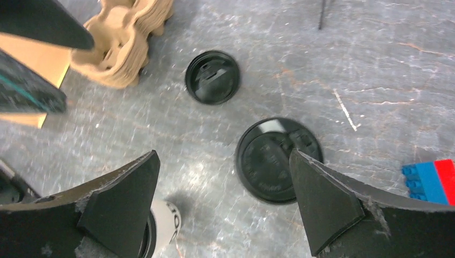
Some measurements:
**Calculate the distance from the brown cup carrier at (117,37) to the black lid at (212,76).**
18 cm.

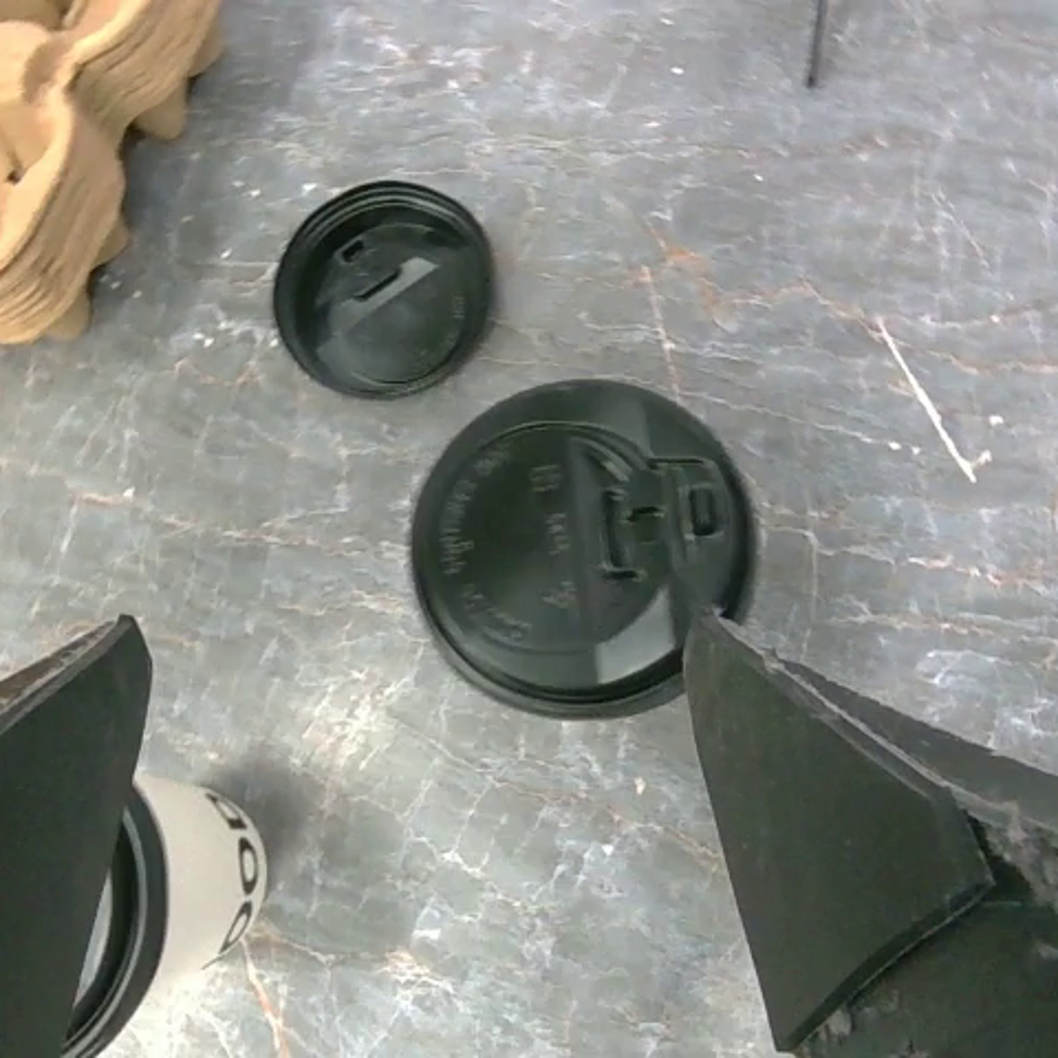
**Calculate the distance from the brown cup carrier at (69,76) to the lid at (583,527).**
29 cm.

